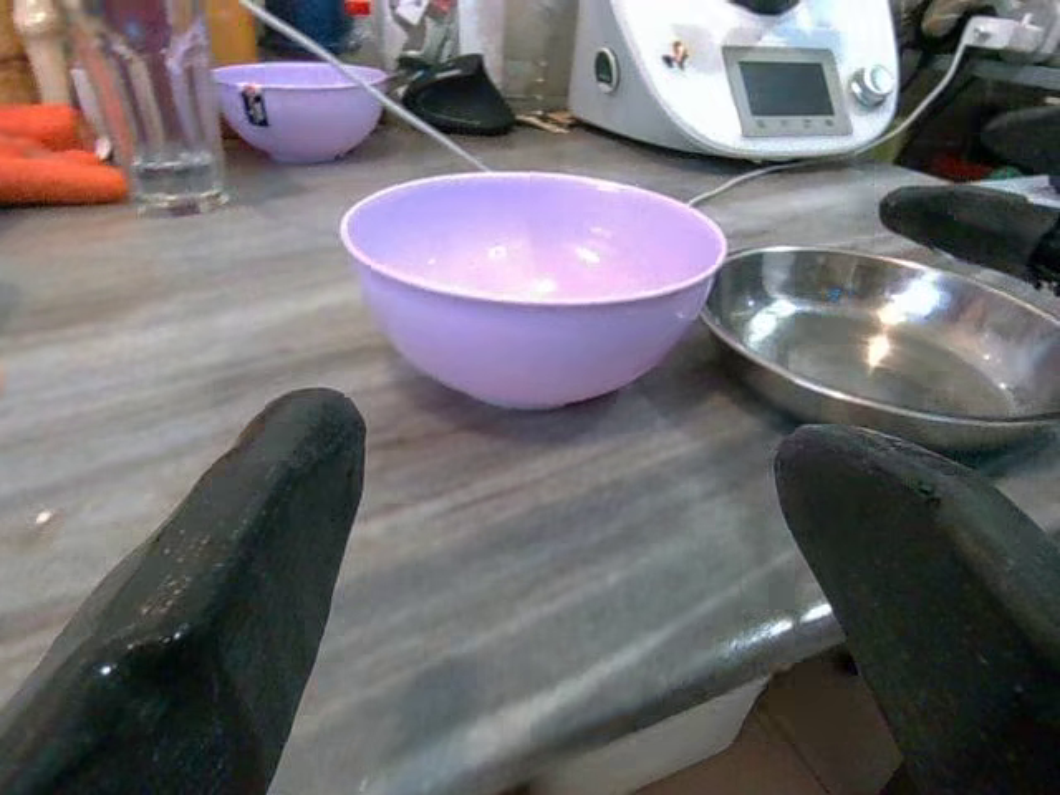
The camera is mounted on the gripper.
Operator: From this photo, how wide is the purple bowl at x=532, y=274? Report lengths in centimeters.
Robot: Looks like 11.5 cm.
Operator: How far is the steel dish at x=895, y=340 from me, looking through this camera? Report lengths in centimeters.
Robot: I'd say 29.9 cm.
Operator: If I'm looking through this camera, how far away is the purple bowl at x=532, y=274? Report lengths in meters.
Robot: I'd say 0.307 m.
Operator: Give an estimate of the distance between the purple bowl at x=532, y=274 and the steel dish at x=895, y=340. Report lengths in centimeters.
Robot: It's about 16.6 cm.
